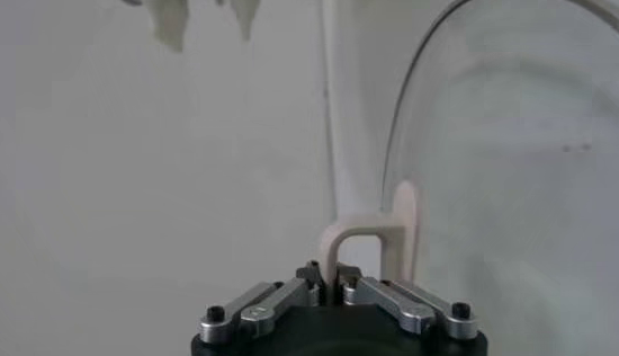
depth of pixel 504,210:
196mm
distance from camera to pixel 586,187:
146mm
pixel 440,3 to pixel 153,65 dist:
455mm
pixel 117,193 camera depth:
578mm
greater camera distance (pixel 494,174, pixel 440,3):
pixel 440,3
dist pixel 231,0 to pixel 586,187:
246mm
further back: pixel 153,65 or pixel 231,0:
pixel 153,65
point-to-point distance pixel 494,174–pixel 117,193:
553mm
